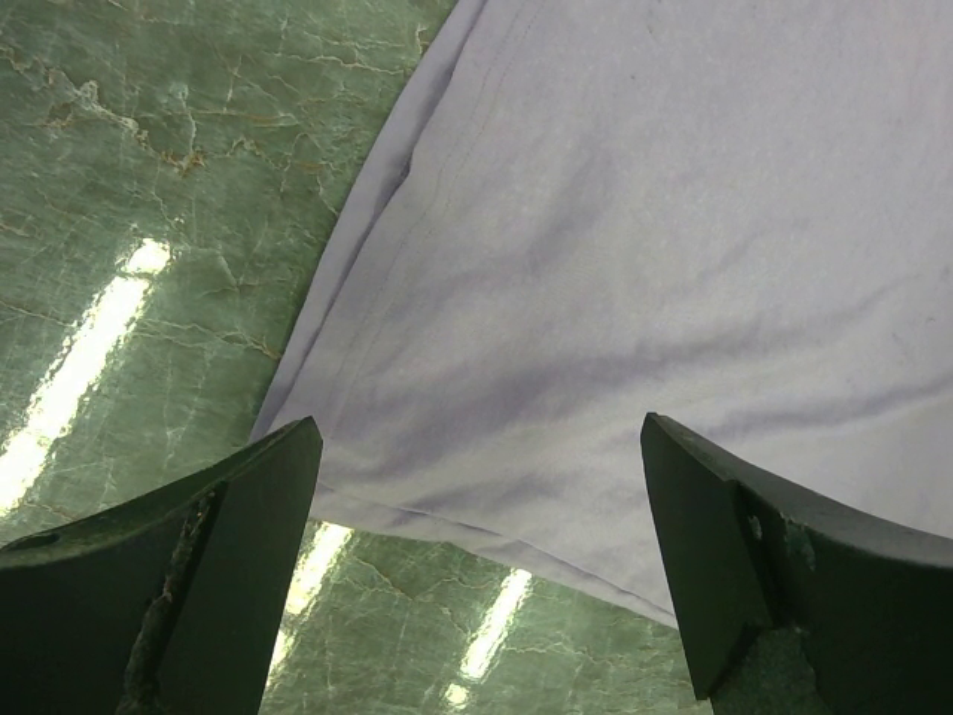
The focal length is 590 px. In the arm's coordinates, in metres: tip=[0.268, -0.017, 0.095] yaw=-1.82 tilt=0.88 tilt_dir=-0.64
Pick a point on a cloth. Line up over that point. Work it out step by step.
Cloth: pixel (676, 209)
Spot straight below the gripper: (389, 391)
Offset right in the picture ≈ 0.138 m
Offset up in the picture ≈ 0.077 m
Picture right, in the arm's axes = (cos(yaw), sin(yaw)) = (cos(-1.82), sin(-1.82)) = (-0.247, -0.969)
Picture up, in the arm's axes = (-sin(yaw), cos(yaw)) = (0.969, -0.247)
Move = offset right · picture right + offset up · picture up = 0.138 · (-0.247, -0.969) + 0.077 · (0.969, -0.247) = (0.041, -0.153) m
Target = tip + move = (0.268, -0.017) + (0.041, -0.153) = (0.309, -0.170) m
Distance to move = √(0.041² + (-0.153)²) = 0.158 m
Lined up before moving (within 0.02 m)? 0.158 ≥ 0.02, so no
